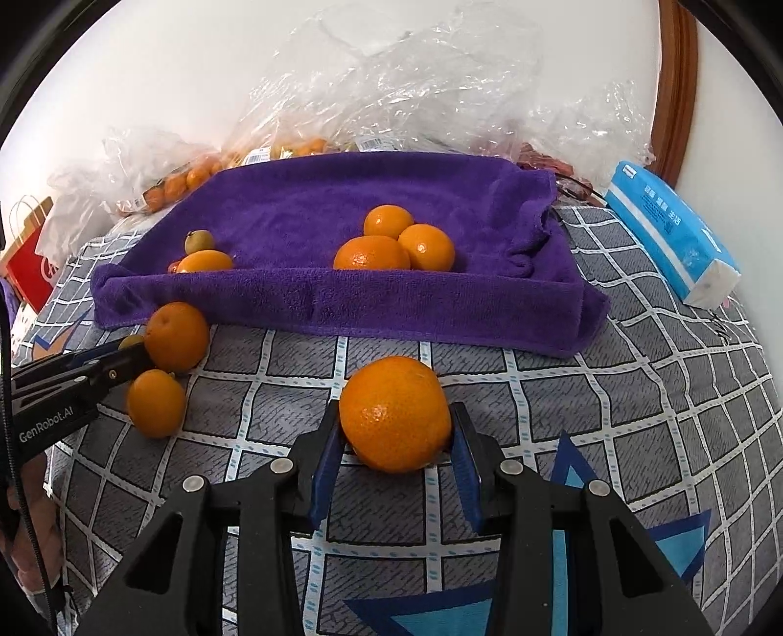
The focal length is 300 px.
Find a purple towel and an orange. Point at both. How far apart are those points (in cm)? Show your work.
Purple towel: at (515, 290), depth ≈ 13.0 cm
Orange: at (395, 418), depth ≈ 9.3 cm
Offset in the image plane ≈ 7.2 cm
Depth offset = 13.0 - 9.3 = 3.7 cm
Straight-line distance = √(offset in the image plane² + depth offset²) = √(7.2² + 3.7²) = 8.1 cm
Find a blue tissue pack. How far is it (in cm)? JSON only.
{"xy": [637, 193], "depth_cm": 19.7}
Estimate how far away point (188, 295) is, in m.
0.14
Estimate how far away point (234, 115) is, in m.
0.34
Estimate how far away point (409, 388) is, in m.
0.10
